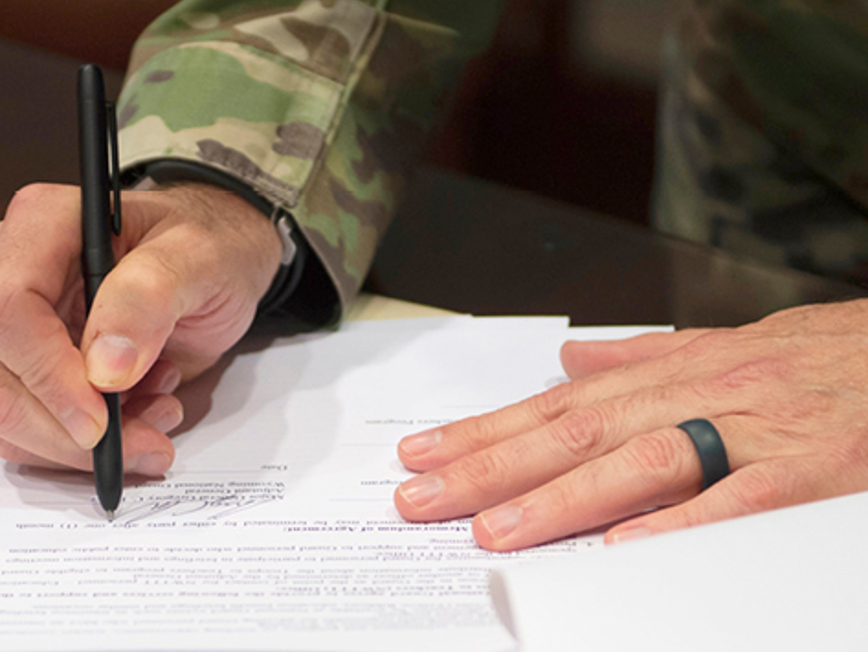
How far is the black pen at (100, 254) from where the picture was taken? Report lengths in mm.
461 mm
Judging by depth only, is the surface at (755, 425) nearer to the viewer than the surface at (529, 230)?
yes
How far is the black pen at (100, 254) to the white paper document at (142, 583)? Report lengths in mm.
112 mm
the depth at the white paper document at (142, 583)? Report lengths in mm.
394 mm
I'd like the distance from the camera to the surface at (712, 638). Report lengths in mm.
335 mm
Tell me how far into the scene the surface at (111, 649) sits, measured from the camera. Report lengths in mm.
366 mm
